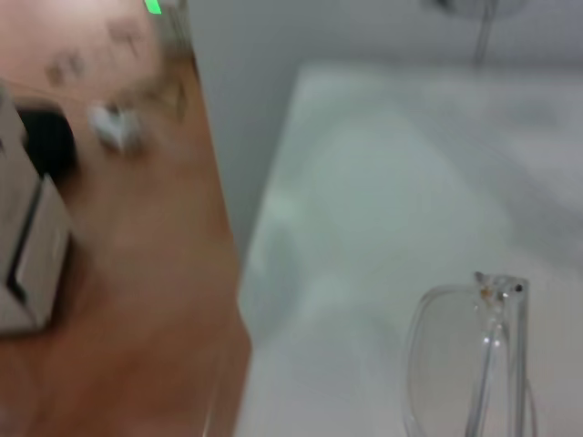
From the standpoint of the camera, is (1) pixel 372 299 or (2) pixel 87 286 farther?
(2) pixel 87 286

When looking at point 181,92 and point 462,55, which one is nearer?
point 462,55

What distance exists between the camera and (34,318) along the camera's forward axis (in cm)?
135.4

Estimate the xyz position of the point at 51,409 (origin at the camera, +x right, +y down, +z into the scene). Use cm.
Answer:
(-55.5, 42.6, 125.5)

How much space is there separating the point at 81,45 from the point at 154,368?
1741 millimetres

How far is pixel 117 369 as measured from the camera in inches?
52.10

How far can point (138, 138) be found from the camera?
6.502 ft

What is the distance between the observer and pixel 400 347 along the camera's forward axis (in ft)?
1.459

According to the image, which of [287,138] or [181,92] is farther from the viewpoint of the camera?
[181,92]

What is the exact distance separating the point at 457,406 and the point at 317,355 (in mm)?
111

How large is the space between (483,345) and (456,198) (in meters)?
0.175

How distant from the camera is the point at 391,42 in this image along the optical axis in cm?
75.8

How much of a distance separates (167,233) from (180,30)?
119.0cm

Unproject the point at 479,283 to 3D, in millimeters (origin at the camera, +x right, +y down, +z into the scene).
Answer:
(160, 56, 487)

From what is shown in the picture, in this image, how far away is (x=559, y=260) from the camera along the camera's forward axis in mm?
508

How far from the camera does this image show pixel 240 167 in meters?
1.018

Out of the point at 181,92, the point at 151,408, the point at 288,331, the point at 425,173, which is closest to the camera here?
the point at 288,331

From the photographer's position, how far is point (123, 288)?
1499mm

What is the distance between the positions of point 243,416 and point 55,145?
166.8 centimetres

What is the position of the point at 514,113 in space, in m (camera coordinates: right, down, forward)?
(0.262, -0.130, 0.672)

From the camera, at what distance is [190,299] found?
146.5 cm

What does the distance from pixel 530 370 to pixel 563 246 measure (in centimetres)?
14.8

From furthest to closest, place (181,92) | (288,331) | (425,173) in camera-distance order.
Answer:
(181,92) → (425,173) → (288,331)
